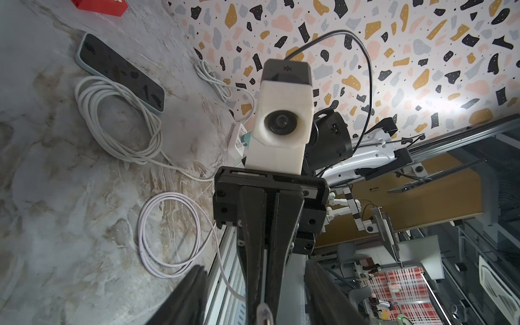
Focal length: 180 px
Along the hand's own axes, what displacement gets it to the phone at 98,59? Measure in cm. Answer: 26.9cm left; 10.5cm up; 29.4cm forward
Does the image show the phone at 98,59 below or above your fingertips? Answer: above
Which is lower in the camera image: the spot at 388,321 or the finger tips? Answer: the spot at 388,321
